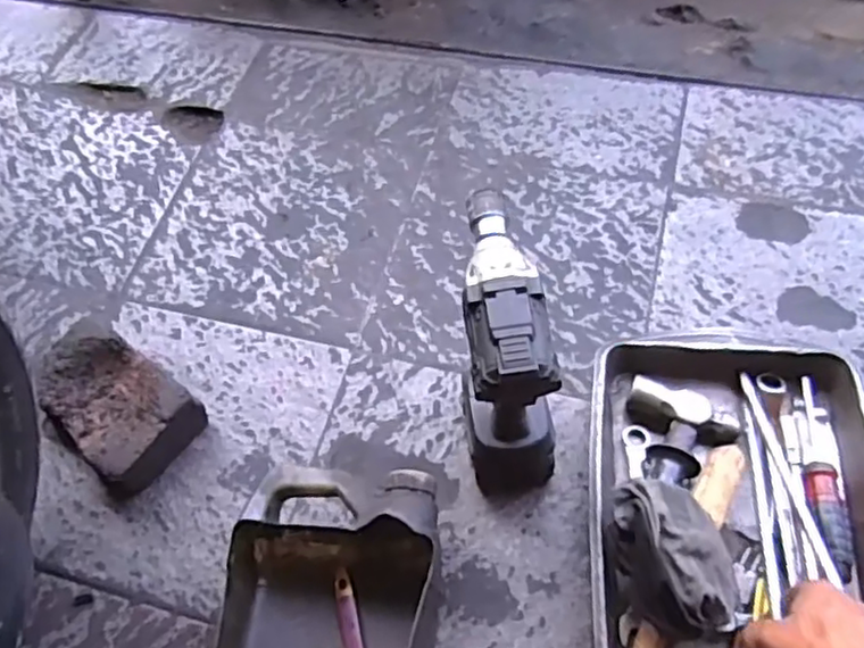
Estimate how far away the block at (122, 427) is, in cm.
75.5
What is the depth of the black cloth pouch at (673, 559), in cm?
59.8
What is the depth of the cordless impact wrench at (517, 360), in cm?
63.8
